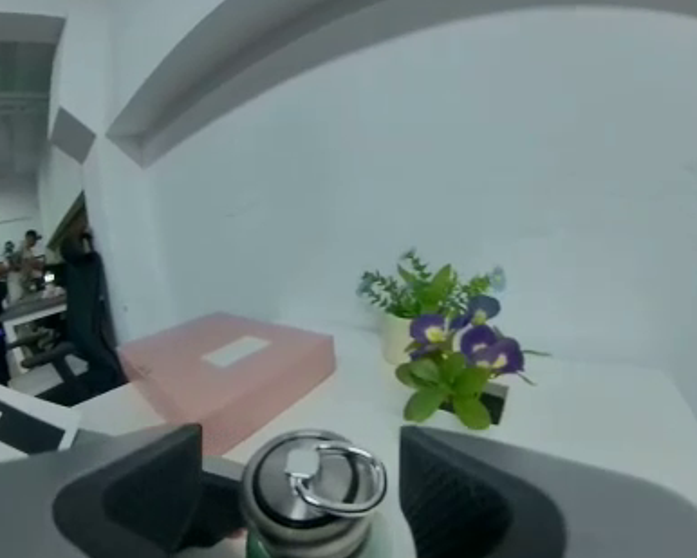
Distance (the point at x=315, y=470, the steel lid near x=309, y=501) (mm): 11
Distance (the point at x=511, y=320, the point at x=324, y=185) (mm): 434
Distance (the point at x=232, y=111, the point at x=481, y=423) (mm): 814
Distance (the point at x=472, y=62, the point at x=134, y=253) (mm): 1210
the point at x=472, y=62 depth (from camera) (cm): 37.7
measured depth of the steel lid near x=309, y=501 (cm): 7.5
